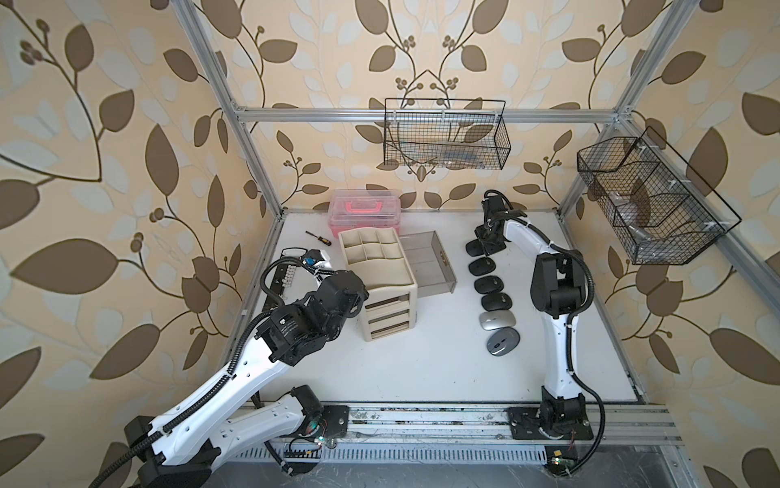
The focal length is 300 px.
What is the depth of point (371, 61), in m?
0.84
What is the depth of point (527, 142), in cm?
102.4
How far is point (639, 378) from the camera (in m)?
0.86
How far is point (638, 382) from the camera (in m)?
0.85
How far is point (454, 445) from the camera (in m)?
0.72
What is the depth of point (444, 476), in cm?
68.2
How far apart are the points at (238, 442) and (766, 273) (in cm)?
98.7
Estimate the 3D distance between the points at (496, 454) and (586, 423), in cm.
24.2
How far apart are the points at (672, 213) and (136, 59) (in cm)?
124.9
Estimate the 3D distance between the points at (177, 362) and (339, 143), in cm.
77.5
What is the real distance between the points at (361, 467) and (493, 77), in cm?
108.3
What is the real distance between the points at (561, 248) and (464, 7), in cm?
63.5
